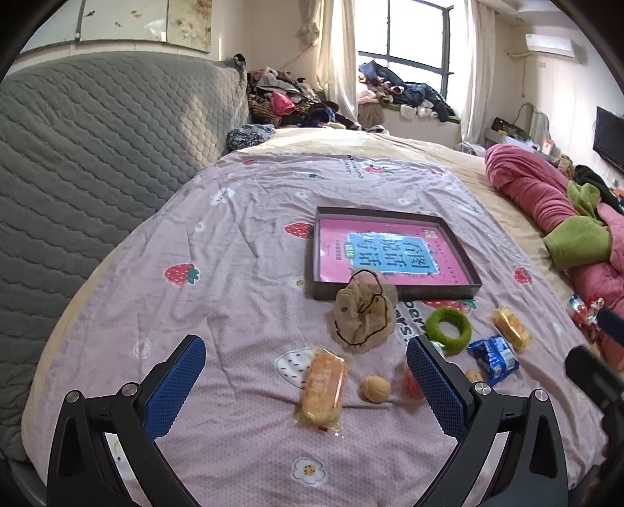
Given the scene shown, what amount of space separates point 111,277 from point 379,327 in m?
0.49

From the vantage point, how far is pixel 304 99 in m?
1.61

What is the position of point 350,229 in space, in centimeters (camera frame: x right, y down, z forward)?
(9.1, -8.0, 50.6)

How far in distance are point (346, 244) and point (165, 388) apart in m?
0.43

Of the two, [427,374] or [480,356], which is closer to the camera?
[427,374]

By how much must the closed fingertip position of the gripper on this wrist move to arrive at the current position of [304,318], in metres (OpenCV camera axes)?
(-0.005, 0.038, 0.204)

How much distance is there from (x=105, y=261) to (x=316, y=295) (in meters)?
0.48

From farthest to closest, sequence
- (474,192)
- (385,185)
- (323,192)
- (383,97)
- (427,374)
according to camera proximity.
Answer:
(383,97) > (474,192) > (385,185) > (323,192) > (427,374)

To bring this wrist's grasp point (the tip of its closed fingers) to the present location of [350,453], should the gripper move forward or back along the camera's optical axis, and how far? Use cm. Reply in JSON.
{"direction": "forward", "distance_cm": 5.8}

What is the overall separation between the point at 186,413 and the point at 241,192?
55.5 cm

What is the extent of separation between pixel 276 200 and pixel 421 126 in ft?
8.96

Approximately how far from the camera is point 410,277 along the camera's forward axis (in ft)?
1.31

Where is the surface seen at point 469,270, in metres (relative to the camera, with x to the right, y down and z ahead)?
(0.312, 0.006, 0.392)

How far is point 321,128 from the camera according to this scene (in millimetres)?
1498

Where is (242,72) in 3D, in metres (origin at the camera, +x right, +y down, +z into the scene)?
(-0.468, -1.382, 1.250)

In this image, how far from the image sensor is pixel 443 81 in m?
2.29

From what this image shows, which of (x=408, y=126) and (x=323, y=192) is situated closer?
(x=323, y=192)

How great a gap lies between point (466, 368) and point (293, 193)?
55.1cm

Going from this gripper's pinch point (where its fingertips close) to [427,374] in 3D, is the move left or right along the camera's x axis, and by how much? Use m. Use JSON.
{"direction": "right", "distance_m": 0.052}

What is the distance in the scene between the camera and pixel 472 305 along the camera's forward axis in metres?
0.35

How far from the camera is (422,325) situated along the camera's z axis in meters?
0.33

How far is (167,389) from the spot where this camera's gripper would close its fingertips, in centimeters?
8.1

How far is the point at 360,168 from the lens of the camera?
796 millimetres

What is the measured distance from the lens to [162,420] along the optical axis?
0.06 metres

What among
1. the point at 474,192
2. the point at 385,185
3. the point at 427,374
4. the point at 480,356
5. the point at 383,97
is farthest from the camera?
the point at 383,97

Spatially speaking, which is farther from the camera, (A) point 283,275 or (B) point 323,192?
(B) point 323,192

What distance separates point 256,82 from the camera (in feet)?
4.95
